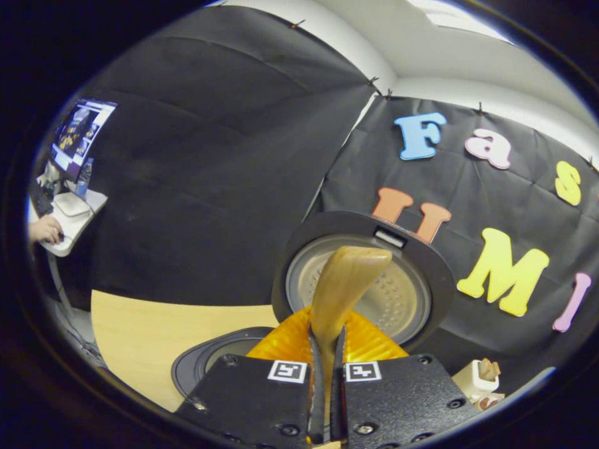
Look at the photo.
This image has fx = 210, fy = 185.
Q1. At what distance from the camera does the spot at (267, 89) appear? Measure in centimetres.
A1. 81.6 cm, roughly.

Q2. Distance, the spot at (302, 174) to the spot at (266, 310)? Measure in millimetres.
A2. 644 mm or so.

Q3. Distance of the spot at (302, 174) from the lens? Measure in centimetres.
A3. About 86.6 cm from the camera.

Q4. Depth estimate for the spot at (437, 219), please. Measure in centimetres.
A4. It's about 60.4 cm away.

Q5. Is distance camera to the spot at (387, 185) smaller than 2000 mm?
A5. Yes

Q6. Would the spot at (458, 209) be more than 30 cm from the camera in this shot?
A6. Yes

